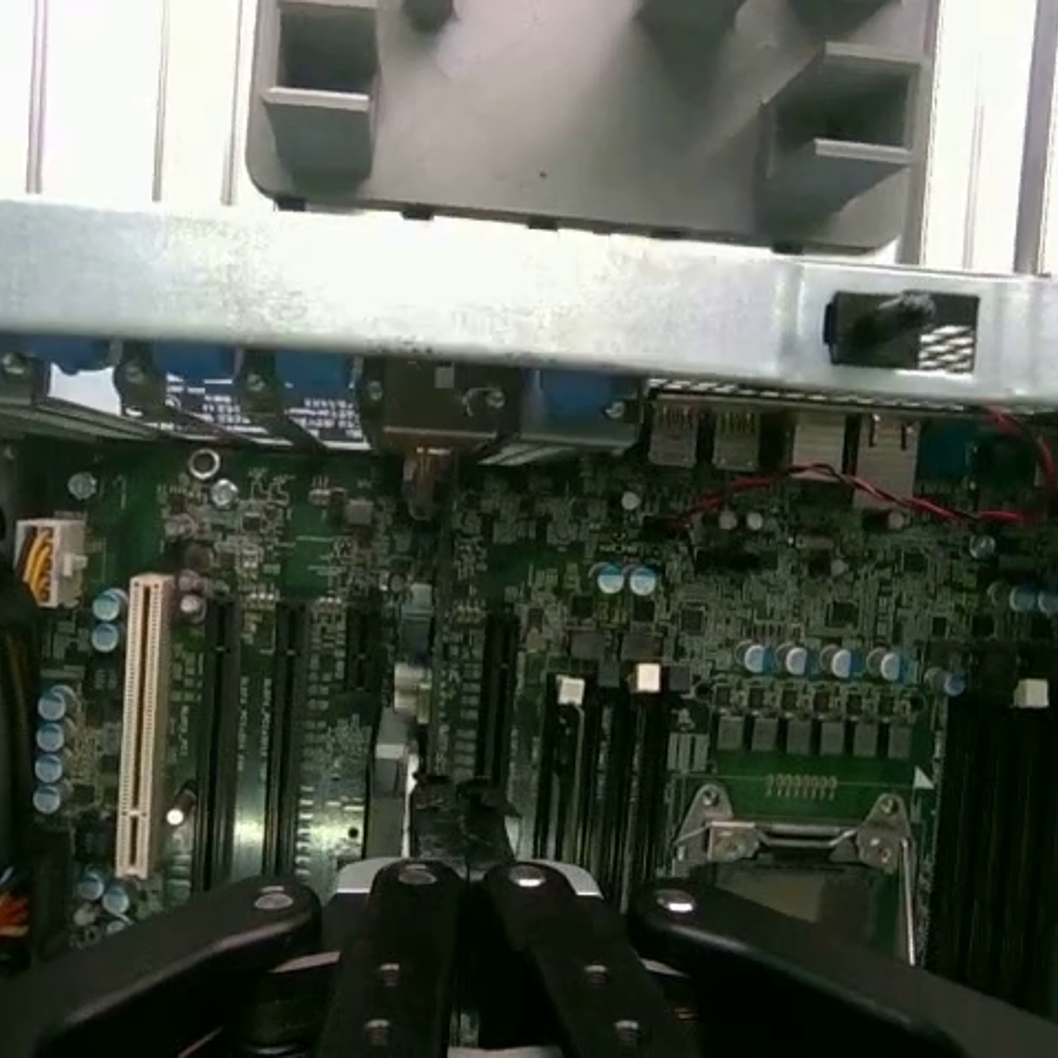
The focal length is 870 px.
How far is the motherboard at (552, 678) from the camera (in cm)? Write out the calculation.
Actual size ≈ 28.7 cm
Edges: (43, 669), (1030, 687)
Size in the image = √((1030 - 43)² + (687 - 669)²) = 987 px
Depth = focal length · actual size / size in the image = 870 · 28.7 / 987 = 25.3 cm
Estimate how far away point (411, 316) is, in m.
0.106
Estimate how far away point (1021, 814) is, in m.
0.263
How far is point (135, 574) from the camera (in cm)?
25.6
